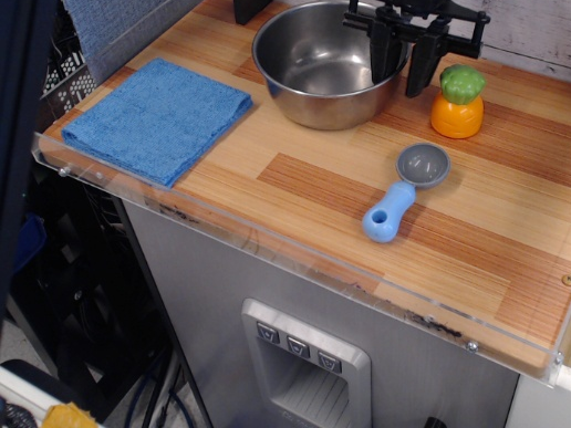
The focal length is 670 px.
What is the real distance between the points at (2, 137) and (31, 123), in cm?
0.9
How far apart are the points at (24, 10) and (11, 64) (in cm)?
1.4
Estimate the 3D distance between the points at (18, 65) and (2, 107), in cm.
1.2
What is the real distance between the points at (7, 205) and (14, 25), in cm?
4.9
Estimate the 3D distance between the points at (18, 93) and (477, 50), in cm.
33.6
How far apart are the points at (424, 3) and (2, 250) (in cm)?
32.9
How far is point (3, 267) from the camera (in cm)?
18.9
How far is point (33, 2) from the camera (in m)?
0.173
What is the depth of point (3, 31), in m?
0.168
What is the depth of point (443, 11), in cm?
45.0
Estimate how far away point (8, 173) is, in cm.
18.1
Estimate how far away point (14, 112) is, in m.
0.178
